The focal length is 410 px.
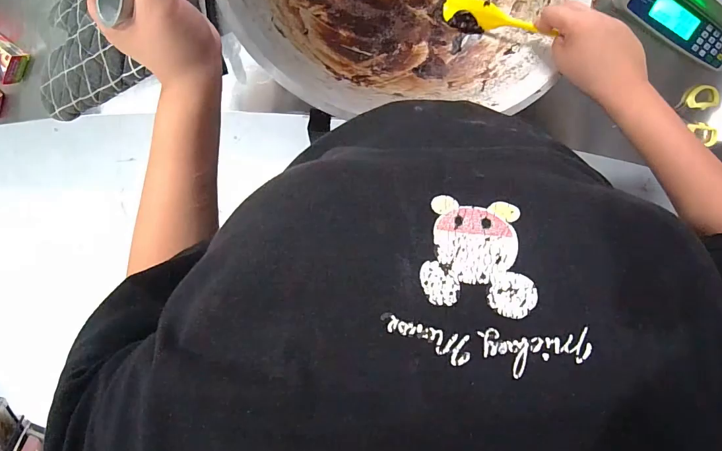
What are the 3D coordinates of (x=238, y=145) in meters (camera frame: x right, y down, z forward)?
(-0.410, -0.266, 1.292)

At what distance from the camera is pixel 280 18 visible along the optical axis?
1.048ft

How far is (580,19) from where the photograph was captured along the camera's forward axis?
0.27 metres

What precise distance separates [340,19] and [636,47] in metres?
0.28

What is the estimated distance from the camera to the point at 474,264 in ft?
0.48

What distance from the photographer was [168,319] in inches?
6.11

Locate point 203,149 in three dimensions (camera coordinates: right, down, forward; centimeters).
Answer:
(-11.6, -5.7, 28.0)

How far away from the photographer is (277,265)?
146 millimetres

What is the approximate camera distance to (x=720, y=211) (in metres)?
0.22

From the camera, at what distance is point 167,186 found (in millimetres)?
280

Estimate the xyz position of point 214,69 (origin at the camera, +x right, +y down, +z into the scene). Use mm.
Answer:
(-105, -110, 257)

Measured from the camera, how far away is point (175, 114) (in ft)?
0.85

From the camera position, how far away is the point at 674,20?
35.0 cm
